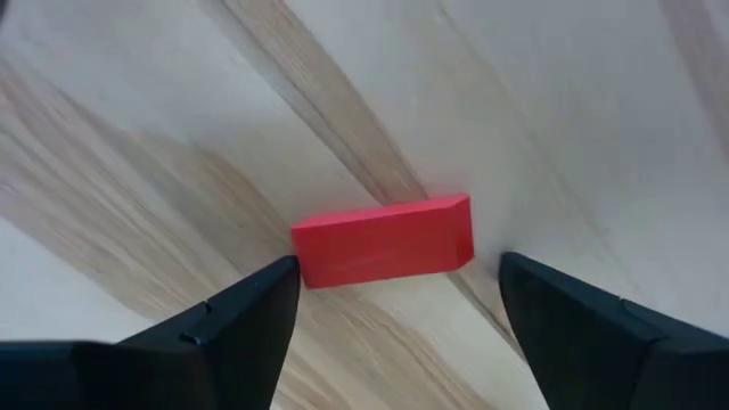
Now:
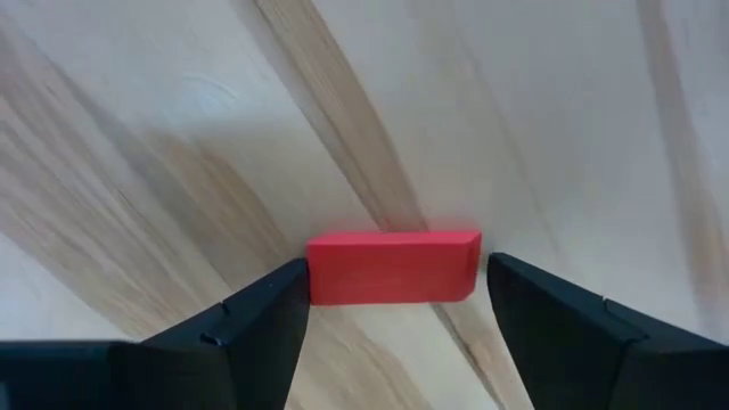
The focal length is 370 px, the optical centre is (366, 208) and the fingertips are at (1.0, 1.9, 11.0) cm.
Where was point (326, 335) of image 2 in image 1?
[345, 315]
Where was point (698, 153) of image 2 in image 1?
out of view
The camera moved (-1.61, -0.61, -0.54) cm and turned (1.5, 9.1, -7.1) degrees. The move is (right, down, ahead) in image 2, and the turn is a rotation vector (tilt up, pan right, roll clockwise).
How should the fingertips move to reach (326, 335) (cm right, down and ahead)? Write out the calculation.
In image 1: (345, 315)
Lens distortion: small
With the camera's turn undone = (345, 315) rotated by (-1.5, -9.1, 7.1) degrees = (270, 321)
Parallax in x = 270 − 326 = -56 px
Pixels from centre = 270 − 366 = -96 px
Depth = (focal length × move right − pixels from centre × move ahead) ÷ parallax = (370 × (-1.61) − (-96) × (-0.54)) ÷ (-56) = (-595.7 − 51.84) ÷ (-56) = -647.54 ÷ (-56) = 11.6 cm
Right of the camera = (x − centre x) × depth ÷ focal length = (326 − 366) × 11.6 ÷ 370 = -1.3 cm
Down from the camera = (y − centre y) × depth ÷ focal length = (335 − 208) × 11.6 ÷ 370 = 4.0 cm
From the fingertips = (right, down, depth) − fingertips = (-1.3, 4.0, 11.6) − (1.0, 1.9, 11.0) = (-2.3, 2.1, 0.6) cm
Between the fingers? no
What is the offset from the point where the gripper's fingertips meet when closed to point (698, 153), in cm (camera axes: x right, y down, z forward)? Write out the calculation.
In image 1: out of view, so can't triangulate
Depth ≈ 10.2 cm
Right of the camera = (x − centre x) × depth ÷ focal length = (698 − 366) × 10.2 ÷ 370 = 9.2 cm
Down from the camera = (y − centre y) × depth ÷ focal length = (153 − 208) × 10.2 ÷ 370 = -1.5 cm
From the fingertips = (right, down, depth) − fingertips = (9.2, -1.5, 10.2) − (1.0, 1.9, 11.0) = (8.2, -3.4, -0.8) cm
Between the fingers? no
